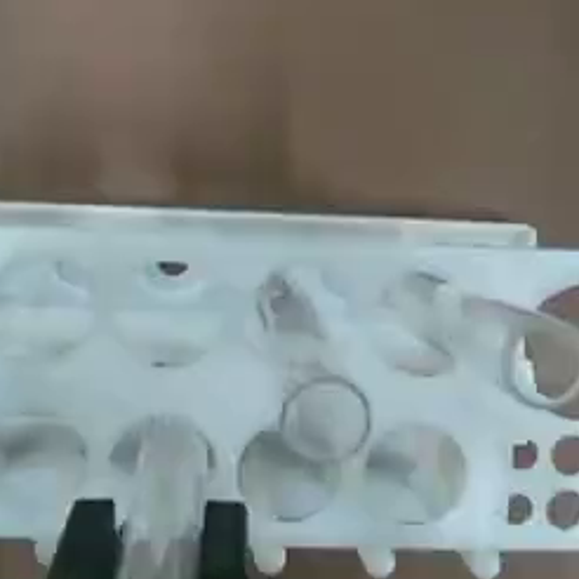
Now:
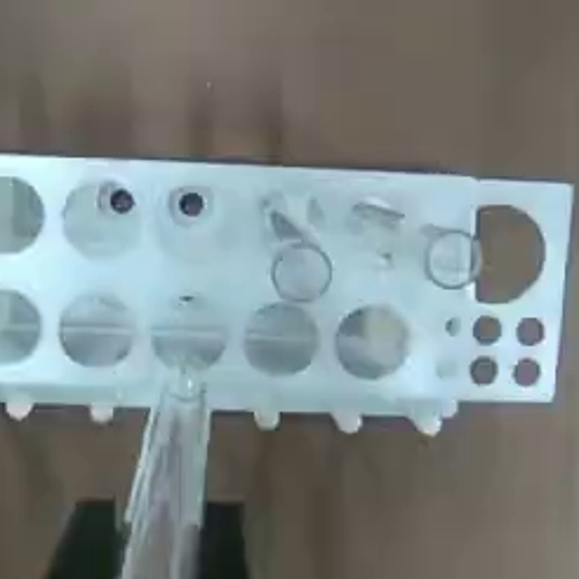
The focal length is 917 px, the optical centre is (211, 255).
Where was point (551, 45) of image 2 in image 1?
out of view
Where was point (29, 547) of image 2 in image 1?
out of view
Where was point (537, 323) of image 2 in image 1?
out of view
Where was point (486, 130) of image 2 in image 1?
[543, 163]
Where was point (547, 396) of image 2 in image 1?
out of view
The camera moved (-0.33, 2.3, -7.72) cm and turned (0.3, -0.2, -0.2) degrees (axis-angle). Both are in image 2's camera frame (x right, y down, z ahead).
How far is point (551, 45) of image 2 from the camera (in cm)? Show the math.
Same point in image 1: out of view, so can't triangulate
Depth: about 36.8 cm
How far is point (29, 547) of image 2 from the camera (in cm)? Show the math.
Same point in image 1: out of view, so can't triangulate
Depth: about 38.3 cm
